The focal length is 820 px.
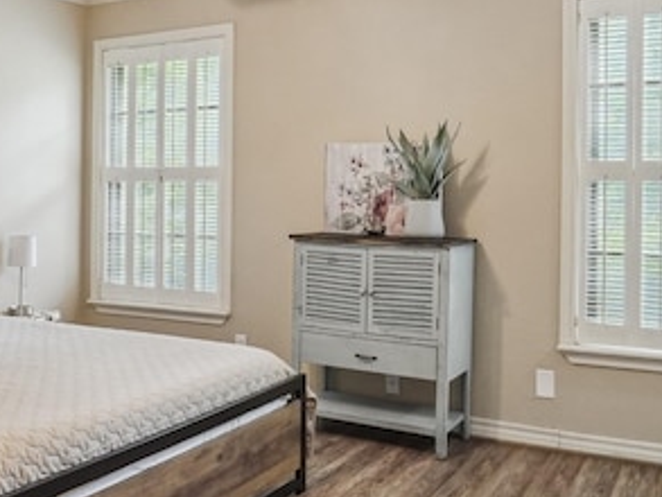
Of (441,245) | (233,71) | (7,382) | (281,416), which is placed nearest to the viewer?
(7,382)

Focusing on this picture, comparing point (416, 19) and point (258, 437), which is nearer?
point (258, 437)

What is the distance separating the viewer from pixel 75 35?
522 centimetres

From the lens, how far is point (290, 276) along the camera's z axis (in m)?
4.76

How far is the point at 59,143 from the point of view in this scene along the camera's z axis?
514 cm

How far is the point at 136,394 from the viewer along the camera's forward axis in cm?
266

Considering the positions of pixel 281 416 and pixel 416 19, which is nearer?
pixel 281 416

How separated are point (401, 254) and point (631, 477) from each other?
138 centimetres

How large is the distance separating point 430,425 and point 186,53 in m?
2.63

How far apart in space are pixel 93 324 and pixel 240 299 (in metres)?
1.11

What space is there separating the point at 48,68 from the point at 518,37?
2835 mm

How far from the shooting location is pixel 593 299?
406 centimetres

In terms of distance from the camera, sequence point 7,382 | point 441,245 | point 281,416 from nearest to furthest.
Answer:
point 7,382
point 281,416
point 441,245

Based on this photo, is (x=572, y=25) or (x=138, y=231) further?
(x=138, y=231)

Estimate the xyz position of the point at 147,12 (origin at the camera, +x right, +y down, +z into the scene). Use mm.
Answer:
(-1164, -1500, 5060)

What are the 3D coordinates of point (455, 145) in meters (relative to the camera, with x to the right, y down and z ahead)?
(0.62, -0.53, 4.28)

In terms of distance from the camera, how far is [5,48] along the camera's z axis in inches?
184

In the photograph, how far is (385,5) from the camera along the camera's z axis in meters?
4.41

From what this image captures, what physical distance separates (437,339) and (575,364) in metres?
0.68

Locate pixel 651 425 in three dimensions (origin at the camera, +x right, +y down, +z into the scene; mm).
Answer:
(1436, 797, 3975)

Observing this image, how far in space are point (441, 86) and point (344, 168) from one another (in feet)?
2.21

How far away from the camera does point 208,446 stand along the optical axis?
9.32 ft

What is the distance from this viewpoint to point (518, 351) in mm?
4203
